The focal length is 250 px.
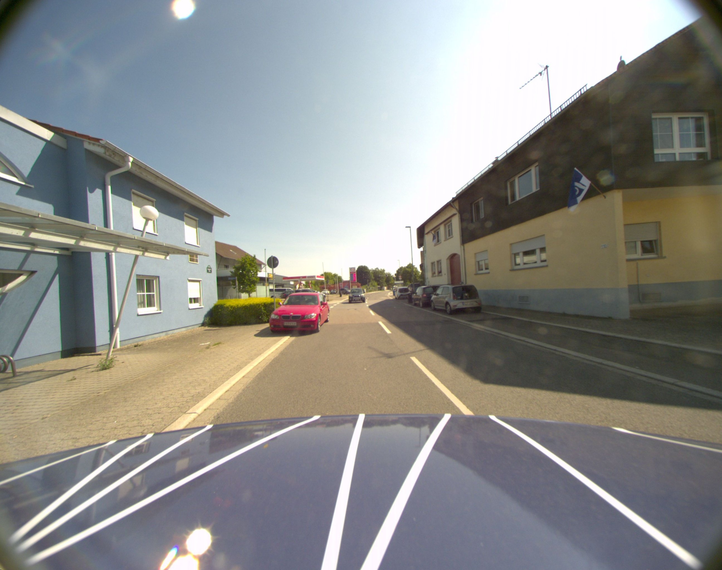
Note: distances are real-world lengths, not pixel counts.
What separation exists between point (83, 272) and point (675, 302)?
62.8 ft

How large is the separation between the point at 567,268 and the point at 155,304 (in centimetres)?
1531

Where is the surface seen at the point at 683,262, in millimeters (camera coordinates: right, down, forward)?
(11830, -921, 9349)

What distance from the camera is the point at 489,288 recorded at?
1490cm

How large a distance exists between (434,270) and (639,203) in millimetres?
15435

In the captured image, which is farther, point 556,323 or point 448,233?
point 448,233

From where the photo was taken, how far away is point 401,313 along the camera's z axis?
1604 cm

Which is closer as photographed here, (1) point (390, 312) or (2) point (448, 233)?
(1) point (390, 312)

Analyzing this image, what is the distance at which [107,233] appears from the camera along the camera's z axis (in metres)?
7.16

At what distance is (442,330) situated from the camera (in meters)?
9.39

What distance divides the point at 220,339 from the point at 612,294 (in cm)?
1318

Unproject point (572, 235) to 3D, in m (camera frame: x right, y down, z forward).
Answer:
(7.86, -1.97, 9.48)

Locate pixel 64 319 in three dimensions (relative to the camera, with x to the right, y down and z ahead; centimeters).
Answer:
(-769, 81, 654)

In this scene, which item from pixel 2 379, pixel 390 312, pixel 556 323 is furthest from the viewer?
pixel 390 312

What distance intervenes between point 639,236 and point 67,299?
18.6 metres

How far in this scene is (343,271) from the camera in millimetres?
69473

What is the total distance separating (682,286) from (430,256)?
16315mm

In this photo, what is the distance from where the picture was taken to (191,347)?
7943 millimetres

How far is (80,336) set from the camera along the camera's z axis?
6713mm

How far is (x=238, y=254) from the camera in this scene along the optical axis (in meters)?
40.9

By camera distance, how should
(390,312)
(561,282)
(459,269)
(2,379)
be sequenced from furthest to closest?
1. (459,269)
2. (390,312)
3. (561,282)
4. (2,379)

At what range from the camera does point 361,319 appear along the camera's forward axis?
43.7ft

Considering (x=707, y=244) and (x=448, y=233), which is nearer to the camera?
(x=707, y=244)
